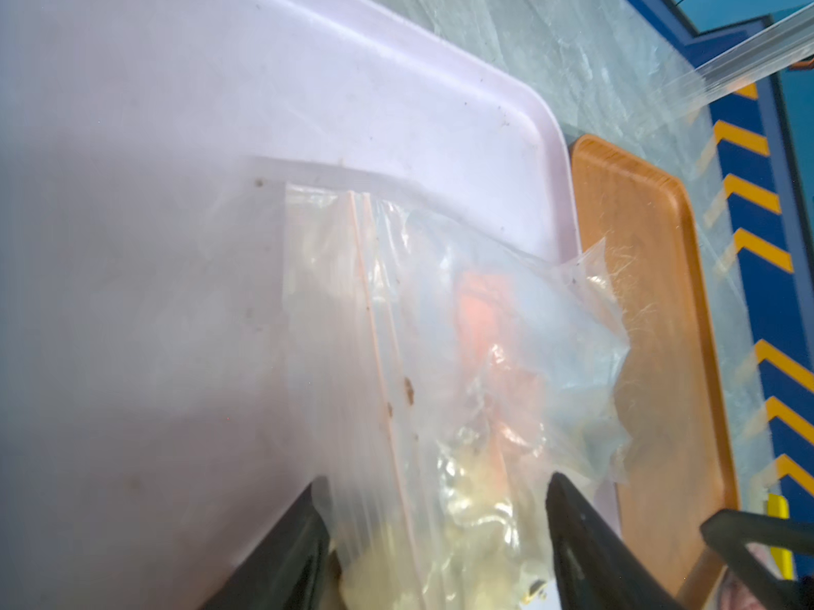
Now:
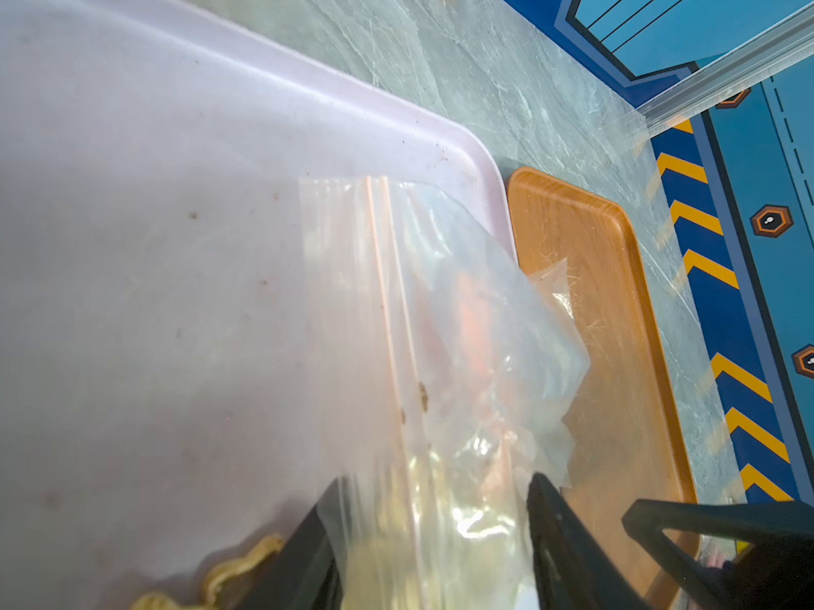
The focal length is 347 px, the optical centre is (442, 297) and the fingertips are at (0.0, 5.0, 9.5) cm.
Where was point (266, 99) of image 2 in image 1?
[330, 52]
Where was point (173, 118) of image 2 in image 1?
[238, 73]
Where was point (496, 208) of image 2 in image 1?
[557, 180]
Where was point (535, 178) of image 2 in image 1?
[597, 147]
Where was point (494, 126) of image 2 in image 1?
[554, 87]
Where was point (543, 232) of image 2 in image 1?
[601, 207]
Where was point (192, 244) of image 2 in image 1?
[258, 215]
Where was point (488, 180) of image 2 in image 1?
[550, 148]
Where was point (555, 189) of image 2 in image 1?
[615, 160]
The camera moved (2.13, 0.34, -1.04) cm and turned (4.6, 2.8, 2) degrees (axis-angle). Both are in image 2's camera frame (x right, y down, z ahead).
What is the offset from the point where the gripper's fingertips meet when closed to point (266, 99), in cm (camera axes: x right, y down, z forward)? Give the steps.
Match in image 1: (330, 52)
Lens distortion: small
With the camera's turn undone = (330, 52) rotated by (-4.6, -2.8, -2) degrees = (309, 92)
Shift in x = 309 - 266 = 43 px
Pixels from centre = 309 - 442 = -133 px
Depth = (focal length · move right - pixels from centre · move ahead) / shift = (347 · 2.13 - (-133) · (-1.04)) / 43 = (739.11 - 138.32) / 43 = 600.79 / 43 = 14.0 cm
Right of the camera ≈ -7.1 cm
Down from the camera ≈ -7.5 cm
Offset = (right, down, depth) - fingertips = (-7.1, -7.5, 14.0) - (0.0, 5.0, 9.5) = (-7.1, -12.5, 4.5) cm
Between the fingers? no
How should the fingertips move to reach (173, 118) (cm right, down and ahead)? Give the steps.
Match in image 1: (238, 73)
Lens distortion: small
With the camera's turn undone = (238, 73) rotated by (-4.6, -2.8, -2) degrees = (218, 112)
Shift in x = 218 - 173 = 45 px
Pixels from centre = 218 - 442 = -224 px
Depth = (focal length · move right - pixels from centre · move ahead) / shift = (347 · 2.13 - (-224) · (-1.04)) / 45 = (739.11 - 232.96) / 45 = 506.15 / 45 = 11.2 cm
Right of the camera ≈ -8.7 cm
Down from the camera ≈ -5.4 cm
Offset = (right, down, depth) - fingertips = (-8.7, -5.4, 11.2) - (0.0, 5.0, 9.5) = (-8.7, -10.4, 1.7) cm
Between the fingers? no
